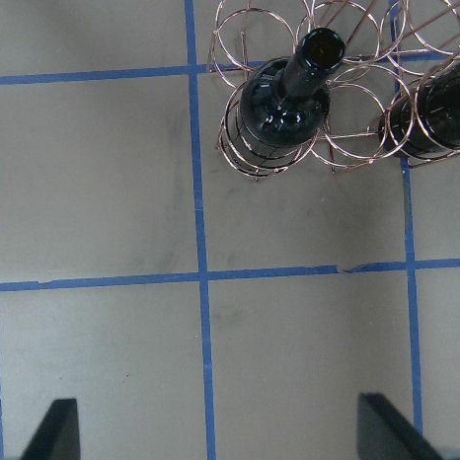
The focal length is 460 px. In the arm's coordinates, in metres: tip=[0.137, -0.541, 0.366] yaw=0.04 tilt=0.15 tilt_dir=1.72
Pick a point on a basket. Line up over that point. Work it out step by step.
Basket: pixel (337, 117)
Going straight down, the gripper lands at: (199, 306)
Offset right in the image: about 0.162 m
Offset up in the image: about 0.212 m
Image right, in the arm's axes = (cos(yaw), sin(yaw)) = (cos(0.04), sin(0.04)) = (0.999, 0.040)
Image up, in the arm's axes = (-sin(yaw), cos(yaw)) = (-0.040, 0.999)
Move = offset right * image right + offset up * image up = 0.162 * (0.999, 0.040) + 0.212 * (-0.040, 0.999) = (0.153, 0.218) m
New position = tip + move = (0.137, -0.541) + (0.153, 0.218) = (0.290, -0.323) m
Distance to move = sqrt(0.153^2 + 0.218^2) = 0.266 m
Lined up to begin with (within 0.02 m)? 0.266 >= 0.02, so no
